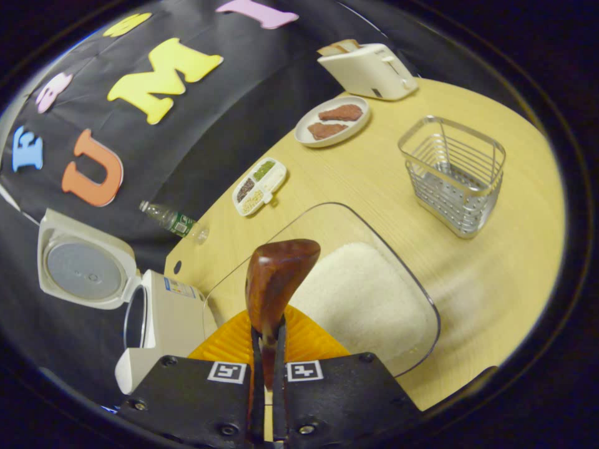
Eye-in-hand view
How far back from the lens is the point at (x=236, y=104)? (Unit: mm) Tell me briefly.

518 millimeters or so.

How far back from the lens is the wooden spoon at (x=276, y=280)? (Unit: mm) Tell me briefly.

82 millimeters or so.

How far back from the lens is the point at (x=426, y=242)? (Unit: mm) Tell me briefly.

198 millimeters or so.

